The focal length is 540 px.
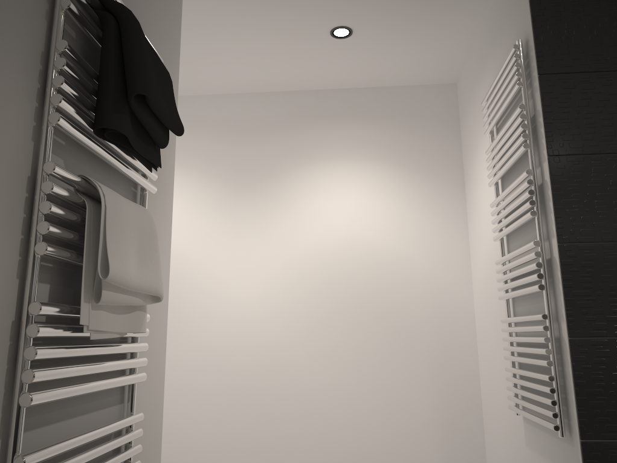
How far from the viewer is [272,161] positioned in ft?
9.88

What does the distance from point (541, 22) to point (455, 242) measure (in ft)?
4.31

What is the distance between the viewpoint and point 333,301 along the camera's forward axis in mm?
2836

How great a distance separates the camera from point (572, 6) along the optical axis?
69.7 inches

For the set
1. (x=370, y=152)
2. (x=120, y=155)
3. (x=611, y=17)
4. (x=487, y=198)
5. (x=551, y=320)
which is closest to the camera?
(x=120, y=155)

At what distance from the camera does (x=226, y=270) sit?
291 cm

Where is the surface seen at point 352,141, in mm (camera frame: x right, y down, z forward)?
(245, -508, 2996)

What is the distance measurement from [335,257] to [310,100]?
0.92 metres

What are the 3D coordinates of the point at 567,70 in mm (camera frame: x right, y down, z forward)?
(844, -526, 1731)

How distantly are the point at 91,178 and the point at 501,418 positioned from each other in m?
1.99

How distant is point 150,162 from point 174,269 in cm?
177

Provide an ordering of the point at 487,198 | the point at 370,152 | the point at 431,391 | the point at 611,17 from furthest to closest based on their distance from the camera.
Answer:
the point at 370,152 > the point at 431,391 > the point at 487,198 > the point at 611,17

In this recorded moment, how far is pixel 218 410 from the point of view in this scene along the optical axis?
2.78m

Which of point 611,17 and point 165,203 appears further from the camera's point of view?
point 611,17

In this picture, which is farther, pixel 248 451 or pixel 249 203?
pixel 249 203

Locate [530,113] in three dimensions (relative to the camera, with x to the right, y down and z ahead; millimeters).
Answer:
(742, -393, 1780)

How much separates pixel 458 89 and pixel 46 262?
2.54 meters

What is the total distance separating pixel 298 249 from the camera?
2.90 m

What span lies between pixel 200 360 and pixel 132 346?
5.53ft

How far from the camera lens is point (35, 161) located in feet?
3.03

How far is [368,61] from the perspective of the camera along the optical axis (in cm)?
276

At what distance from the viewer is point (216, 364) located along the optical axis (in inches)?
111
